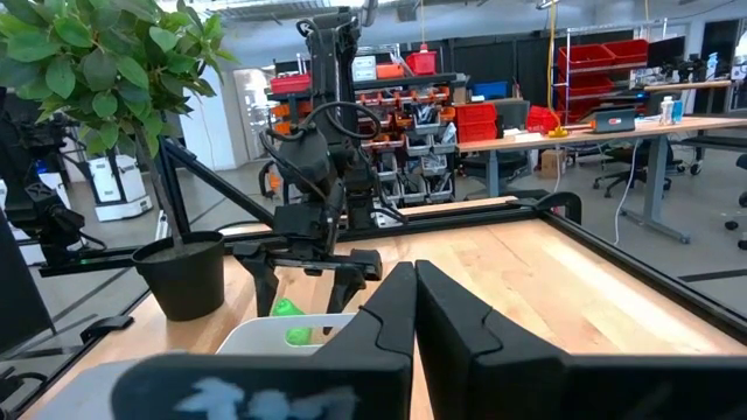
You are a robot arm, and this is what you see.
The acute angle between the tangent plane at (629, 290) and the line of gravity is 90°.
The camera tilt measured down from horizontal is 18°.
